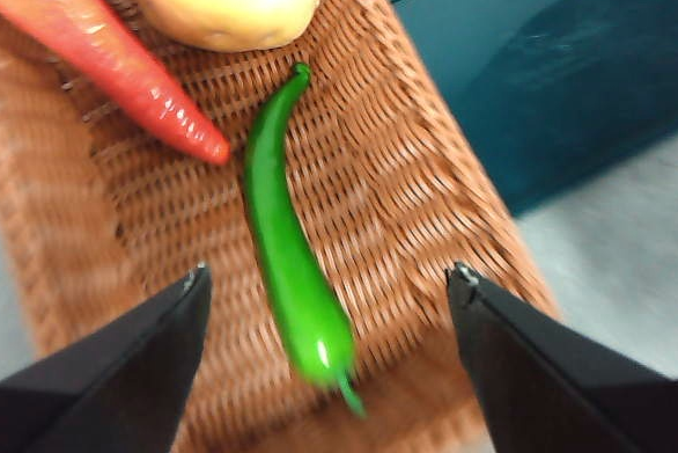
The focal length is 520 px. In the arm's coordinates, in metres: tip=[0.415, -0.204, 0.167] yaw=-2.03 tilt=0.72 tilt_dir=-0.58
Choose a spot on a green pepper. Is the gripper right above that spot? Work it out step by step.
Green pepper: pixel (289, 257)
Where the gripper would land: (306, 319)
Error right in the picture: about -0.008 m
Error up in the picture: about 0.027 m
Picture right, in the arm's axes = (cos(yaw), sin(yaw)) = (cos(-2.03), sin(-2.03)) = (-0.443, -0.896)
Picture up, in the arm's axes = (-sin(yaw), cos(yaw)) = (0.896, -0.443)
Move = error right * picture right + error up * picture up = -0.008 * (-0.443, -0.896) + 0.027 * (0.896, -0.443) = (0.028, -0.005) m
New position = tip + move = (0.415, -0.204) + (0.028, -0.005) = (0.443, -0.209) m
Distance to move = sqrt(0.028^2 + (-0.005)^2) = 0.028 m
Lined up (within 0.02 m)? 0.028 >= 0.02, so no
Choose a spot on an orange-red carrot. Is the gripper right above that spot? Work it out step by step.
Orange-red carrot: pixel (93, 36)
Where the gripper would land: (306, 319)
Error right in the picture: about -0.098 m
Error up in the picture: about 0.119 m
Picture right, in the arm's axes = (cos(yaw), sin(yaw)) = (cos(-2.03), sin(-2.03)) = (-0.443, -0.896)
Picture up, in the arm's axes = (-sin(yaw), cos(yaw)) = (0.896, -0.443)
Move = error right * picture right + error up * picture up = -0.098 * (-0.443, -0.896) + 0.119 * (0.896, -0.443) = (0.150, 0.035) m
New position = tip + move = (0.415, -0.204) + (0.150, 0.035) = (0.565, -0.169) m
Distance to move = sqrt(0.150^2 + 0.035^2) = 0.154 m
Lined up (within 0.02 m)? 0.154 >= 0.02, so no
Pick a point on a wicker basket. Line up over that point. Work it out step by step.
Wicker basket: pixel (415, 163)
Where the gripper would land: (306, 319)
Error right in the picture: about 0.052 m
Error up in the picture: about 0.075 m
Picture right, in the arm's axes = (cos(yaw), sin(yaw)) = (cos(-2.03), sin(-2.03)) = (-0.443, -0.896)
Picture up, in the arm's axes = (-sin(yaw), cos(yaw)) = (0.896, -0.443)
Move = error right * picture right + error up * picture up = 0.052 * (-0.443, -0.896) + 0.075 * (0.896, -0.443) = (0.044, -0.080) m
New position = tip + move = (0.415, -0.204) + (0.044, -0.080) = (0.459, -0.284) m
Distance to move = sqrt(0.044^2 + (-0.080)^2) = 0.091 m
Lined up before the move (within 0.02 m)? 0.091 >= 0.02, so no
